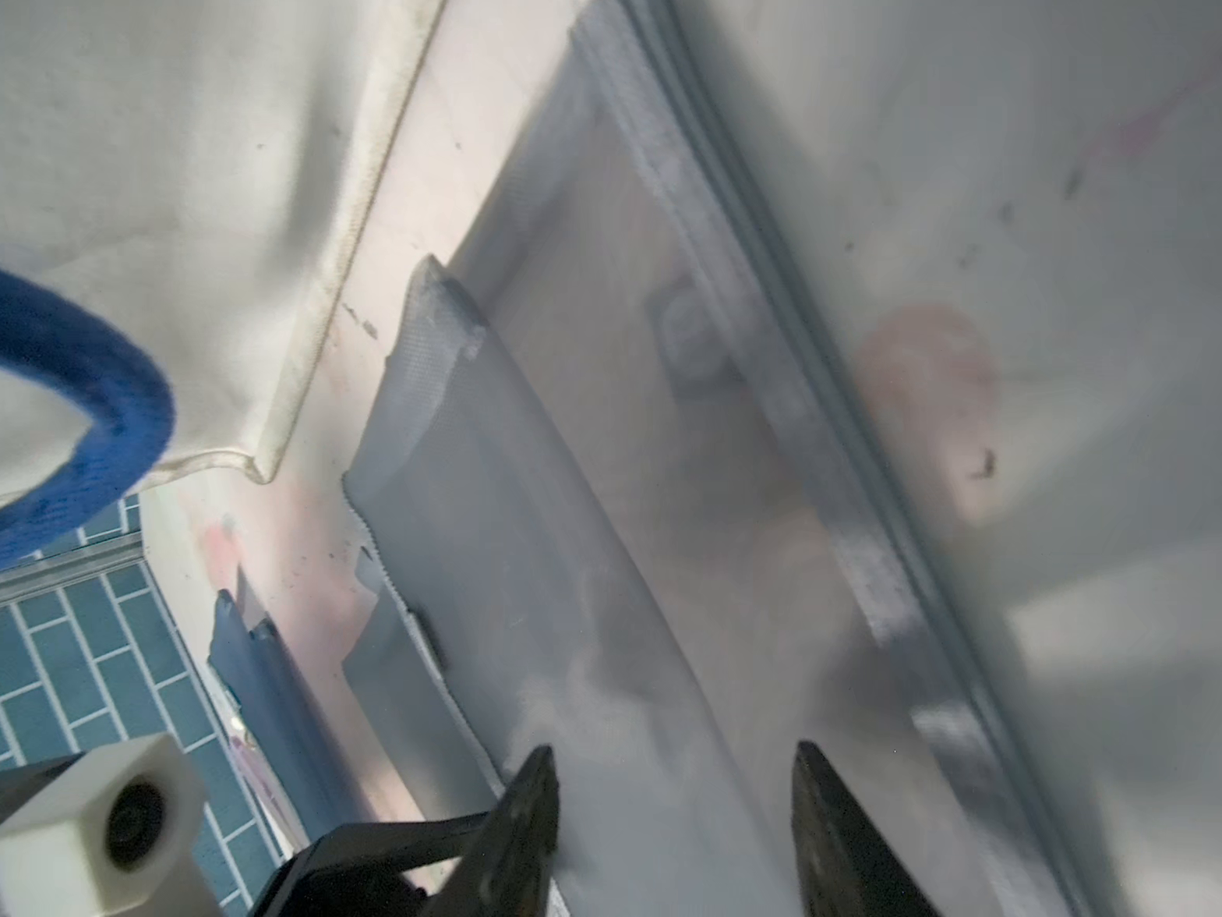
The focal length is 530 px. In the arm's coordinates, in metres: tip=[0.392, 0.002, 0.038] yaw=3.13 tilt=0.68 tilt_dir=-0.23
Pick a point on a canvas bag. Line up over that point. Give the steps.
Canvas bag: pixel (147, 143)
Where the gripper would land: (742, 672)
Offset right in the image ≈ -0.114 m
Offset up in the image ≈ 0.101 m
Image right, in the arm's axes = (cos(yaw), sin(yaw)) = (cos(3.13), sin(3.13)) = (-1.000, 0.012)
Image up, in the arm's axes = (-sin(yaw), cos(yaw)) = (-0.012, -1.000)
Move = offset right × image right + offset up × image up = -0.114 × (-1.000, 0.012) + 0.101 × (-0.012, -1.000) = (0.113, -0.102) m
Target = tip + move = (0.392, 0.002) + (0.113, -0.102) = (0.505, -0.100) m
Distance to move = √(0.113² + (-0.102)²) = 0.152 m
Lined up already (within 0.02 m)? 0.152 ≥ 0.02, so no
